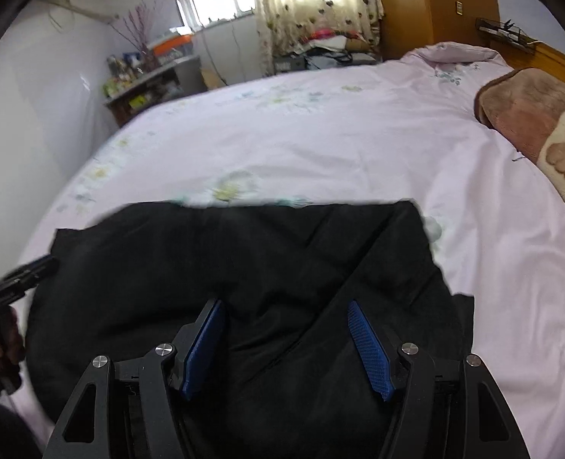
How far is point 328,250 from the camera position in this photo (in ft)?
0.430

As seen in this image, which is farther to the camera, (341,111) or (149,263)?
(341,111)

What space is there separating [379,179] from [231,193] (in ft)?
0.722

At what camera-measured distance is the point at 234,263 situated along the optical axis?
0.129 metres

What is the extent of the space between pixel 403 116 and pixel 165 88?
1.654 m

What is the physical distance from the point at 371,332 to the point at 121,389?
9.6cm

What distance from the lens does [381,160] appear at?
1.088 feet

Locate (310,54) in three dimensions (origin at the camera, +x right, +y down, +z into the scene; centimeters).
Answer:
(17.9, -115.0, 121.1)

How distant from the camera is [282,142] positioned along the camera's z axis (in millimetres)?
426

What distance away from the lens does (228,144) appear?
0.472 meters

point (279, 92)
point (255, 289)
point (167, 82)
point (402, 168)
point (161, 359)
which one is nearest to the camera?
point (161, 359)

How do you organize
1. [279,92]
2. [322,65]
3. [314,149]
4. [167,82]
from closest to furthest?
[314,149] < [279,92] < [322,65] < [167,82]

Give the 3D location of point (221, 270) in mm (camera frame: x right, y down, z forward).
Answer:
(-34, 23, 127)

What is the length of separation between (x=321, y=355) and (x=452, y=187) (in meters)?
0.304

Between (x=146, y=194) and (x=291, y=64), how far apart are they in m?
1.379

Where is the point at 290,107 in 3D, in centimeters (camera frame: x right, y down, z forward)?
(2.1, -31.7, 55.4)

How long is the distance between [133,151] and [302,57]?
4.051 feet

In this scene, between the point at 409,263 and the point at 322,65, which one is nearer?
the point at 409,263

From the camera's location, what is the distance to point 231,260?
12.9 cm

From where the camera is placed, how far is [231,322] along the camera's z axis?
112mm

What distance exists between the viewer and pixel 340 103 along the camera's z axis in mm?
520

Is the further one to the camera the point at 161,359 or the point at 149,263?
the point at 149,263

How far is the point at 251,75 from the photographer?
157.3cm
